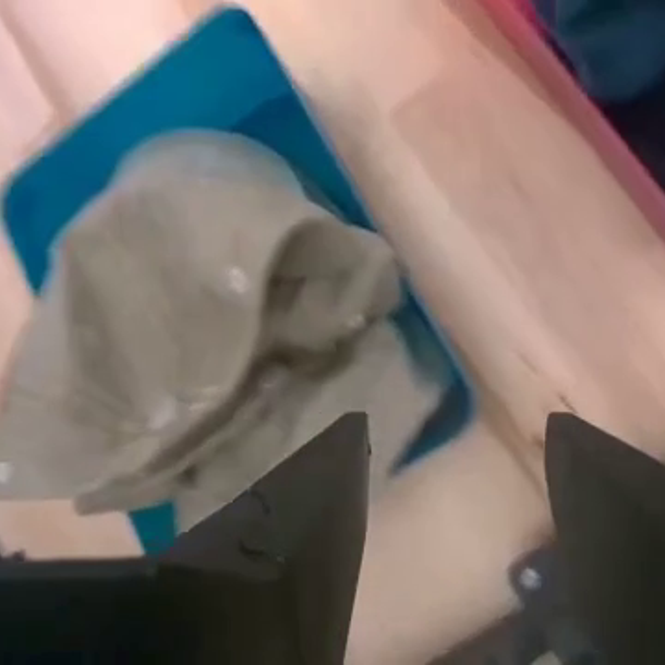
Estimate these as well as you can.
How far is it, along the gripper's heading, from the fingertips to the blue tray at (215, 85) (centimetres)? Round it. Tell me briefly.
27cm.
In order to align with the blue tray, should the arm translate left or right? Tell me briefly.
Left, I think.
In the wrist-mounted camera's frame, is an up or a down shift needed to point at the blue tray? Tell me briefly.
I'd say up.
